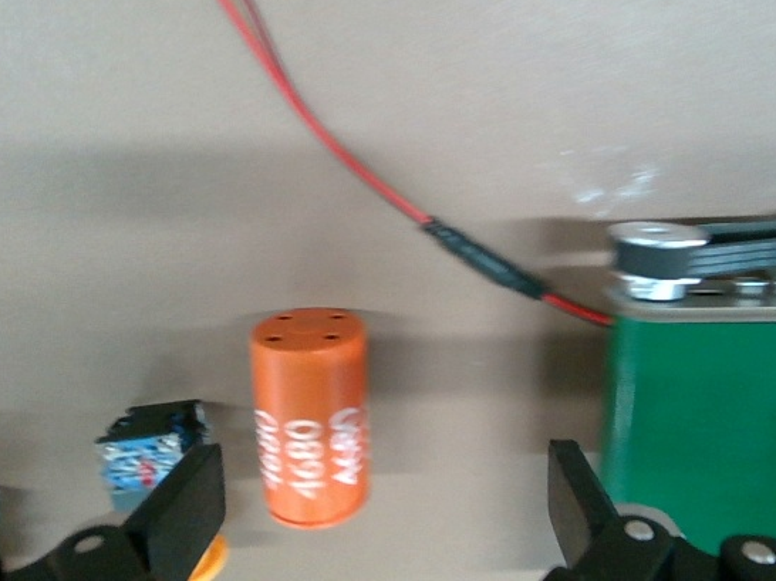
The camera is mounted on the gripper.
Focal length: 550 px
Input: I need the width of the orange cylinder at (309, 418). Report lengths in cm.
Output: About 4.3cm.
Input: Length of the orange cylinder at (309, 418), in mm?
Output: About 89mm.
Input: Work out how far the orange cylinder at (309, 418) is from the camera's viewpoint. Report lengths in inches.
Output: About 8.3in.
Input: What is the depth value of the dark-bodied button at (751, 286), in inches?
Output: About 7.3in.
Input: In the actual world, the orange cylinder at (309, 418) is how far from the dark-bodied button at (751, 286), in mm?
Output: About 165mm.
